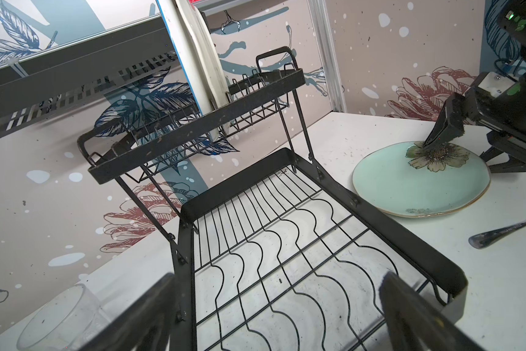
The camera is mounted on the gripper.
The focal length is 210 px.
Along where the gripper points, the separation between its tips and the pale green plate near (412, 183) is 24.7 centimeters.
With the gripper as reference, the metal spoon near (481, 240) sits to the right.
Measured along the approach axis, the fingertips are short of the metal spoon near (481, 240) by 12.9 centimeters.
In the left-right direction, the pale green plate near (412, 183) is displaced from the claw by 24.2 centimeters to the right.
